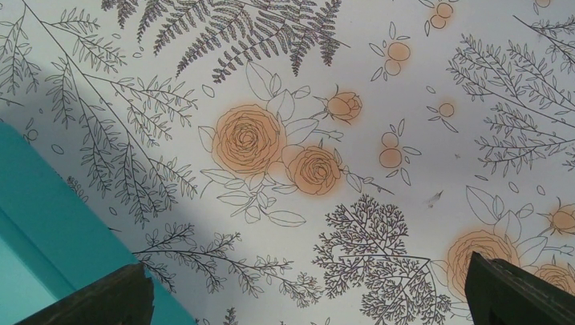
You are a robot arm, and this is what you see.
What's the additional depth of the spot at pixel (419, 178) compared with the spot at pixel (2, 298) in centimetres? Answer in JSON.
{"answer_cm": 5.3}
how far away is the spot at pixel (172, 269) from the camera in this shot
Answer in centimetres. Answer in JSON.
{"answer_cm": 19.1}
distance the spot at pixel (2, 298) and the spot at pixel (524, 48)
Answer in centimetres. Answer in JSON.
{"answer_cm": 27.5}
The spot at pixel (95, 13) closer than 14 cm to the lens? Answer in JSON.
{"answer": false}
Now find how far the spot at pixel (95, 13) is from the spot at pixel (407, 213). Answer in centimetres. Answer in JSON.
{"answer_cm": 21.2}
Where along the depth axis is the spot at pixel (301, 46), counting from the camera in centimetres? Answer in JSON.
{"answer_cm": 19.6}
In this photo, does the spot at pixel (524, 48) lie less than 30 cm from the point the shot was taken from? Answer in JSON.
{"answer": true}
